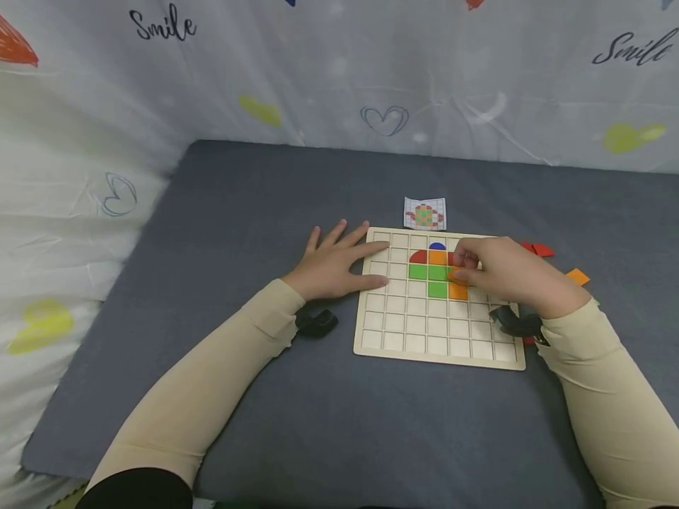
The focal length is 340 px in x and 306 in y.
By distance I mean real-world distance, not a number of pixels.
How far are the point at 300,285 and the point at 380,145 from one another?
0.349 m

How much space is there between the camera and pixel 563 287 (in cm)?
34.6

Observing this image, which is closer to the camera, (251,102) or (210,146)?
(251,102)

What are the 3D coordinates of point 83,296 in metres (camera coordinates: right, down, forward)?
(-0.355, 0.065, 0.485)

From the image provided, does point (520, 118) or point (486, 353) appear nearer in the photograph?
point (486, 353)

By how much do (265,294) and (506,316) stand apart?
0.967 feet

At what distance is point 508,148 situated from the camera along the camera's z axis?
57.1cm

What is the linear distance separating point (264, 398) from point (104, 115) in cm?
46.7

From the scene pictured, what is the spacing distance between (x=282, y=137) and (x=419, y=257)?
35.9 centimetres

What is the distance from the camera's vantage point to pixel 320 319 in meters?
0.443

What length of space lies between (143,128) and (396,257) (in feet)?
1.492

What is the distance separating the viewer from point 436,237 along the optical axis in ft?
1.723

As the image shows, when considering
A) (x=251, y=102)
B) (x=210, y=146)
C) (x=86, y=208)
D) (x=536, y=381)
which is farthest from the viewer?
(x=210, y=146)

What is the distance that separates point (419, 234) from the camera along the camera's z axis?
52.9 cm

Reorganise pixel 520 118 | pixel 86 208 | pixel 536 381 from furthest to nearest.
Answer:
pixel 520 118 → pixel 86 208 → pixel 536 381

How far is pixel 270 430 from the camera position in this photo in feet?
1.307

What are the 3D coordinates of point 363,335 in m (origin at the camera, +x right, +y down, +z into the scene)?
(0.034, 0.123, 0.454)

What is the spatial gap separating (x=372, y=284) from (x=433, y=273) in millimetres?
96

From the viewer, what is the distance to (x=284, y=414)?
40.8 centimetres

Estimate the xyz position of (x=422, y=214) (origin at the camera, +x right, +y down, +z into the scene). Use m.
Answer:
(0.138, -0.073, 0.550)

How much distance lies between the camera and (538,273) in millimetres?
360

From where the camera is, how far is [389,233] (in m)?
0.534

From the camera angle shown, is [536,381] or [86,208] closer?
[536,381]
